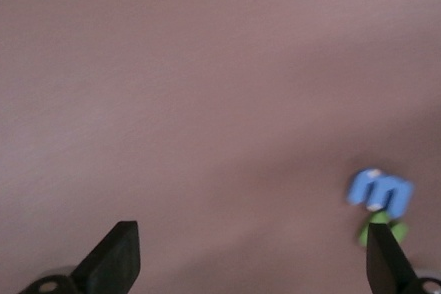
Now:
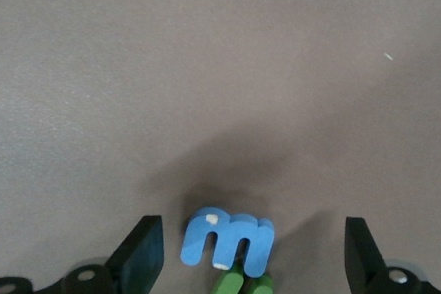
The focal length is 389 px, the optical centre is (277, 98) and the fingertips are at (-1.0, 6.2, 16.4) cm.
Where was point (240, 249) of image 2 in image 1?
[386, 198]
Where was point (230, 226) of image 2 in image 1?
[383, 180]
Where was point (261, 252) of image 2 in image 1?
[403, 199]
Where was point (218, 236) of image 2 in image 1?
[374, 186]
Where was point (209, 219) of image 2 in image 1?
[369, 174]
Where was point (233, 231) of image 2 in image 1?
[385, 184]
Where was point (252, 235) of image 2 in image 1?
[398, 187]
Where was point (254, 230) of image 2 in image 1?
[399, 184]
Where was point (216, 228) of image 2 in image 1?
[373, 181]
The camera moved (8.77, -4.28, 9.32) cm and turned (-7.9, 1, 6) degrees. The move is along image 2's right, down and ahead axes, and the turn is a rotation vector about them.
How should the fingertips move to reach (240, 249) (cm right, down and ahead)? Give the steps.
Match in image 1: (386, 198)
Lens distortion: small
Corrected for the turn = (386, 198) rotated by (7.9, -1, -6) degrees = (383, 131)
Disparity in x = 383 - 240 = 143 px
Pixels from centre = 383 - 277 = 106 px
Depth = (focal length * move right - pixels from centre * move ahead) / disparity = (389 * 8.77 - 106 * 9.32) / 143 = (3411.53 - 987.92) / 143 = 2423.61 / 143 = 16.9 cm
Right of the camera = (x - centre x) * depth / focal length = (240 - 277) * 16.9 / 389 = -1.6 cm
Down from the camera = (y - centre y) * depth / focal length = (249 - 98) * 16.9 / 389 = 6.6 cm
From the fingertips = (right, down, depth) - fingertips = (-1.6, 6.6, 16.9) - (-1.0, 6.2, 16.4) = (-0.6, 0.4, 0.5) cm
Between the fingers? yes
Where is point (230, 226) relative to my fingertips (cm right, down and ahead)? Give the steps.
Match in image 1: (383, 180)
Lens distortion: small
Corrected for the turn = (383, 180) rotated by (7.9, -1, -6) degrees = (379, 114)
Disparity in x = 379 - 230 = 149 px
Pixels from centre = 379 - 277 = 102 px
Depth = (focal length * move right - pixels from centre * move ahead) / disparity = (389 * 8.77 - 102 * 9.32) / 149 = (3411.53 - 950.64) / 149 = 2460.89 / 149 = 16.5 cm
Right of the camera = (x - centre x) * depth / focal length = (230 - 277) * 16.5 / 389 = -2.0 cm
Down from the camera = (y - centre y) * depth / focal length = (226 - 98) * 16.5 / 389 = 5.4 cm
From the fingertips = (right, down, depth) - fingertips = (-2.0, 5.4, 16.5) - (-1.0, 6.2, 16.4) = (-1.0, -0.8, 0.1) cm
Between the fingers? yes
